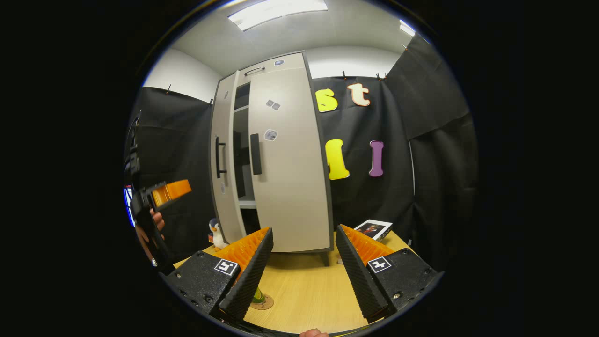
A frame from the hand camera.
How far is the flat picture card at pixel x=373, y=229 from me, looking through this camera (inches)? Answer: It's 20.3in away.
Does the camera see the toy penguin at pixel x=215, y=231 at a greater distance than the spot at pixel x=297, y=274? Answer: yes
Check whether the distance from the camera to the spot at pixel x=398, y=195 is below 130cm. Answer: yes
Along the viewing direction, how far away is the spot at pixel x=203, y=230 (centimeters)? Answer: Roughly 75.2cm.
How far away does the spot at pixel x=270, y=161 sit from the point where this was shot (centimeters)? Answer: About 39.8cm.
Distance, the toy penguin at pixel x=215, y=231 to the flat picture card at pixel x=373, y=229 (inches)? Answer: I get 29.1in.
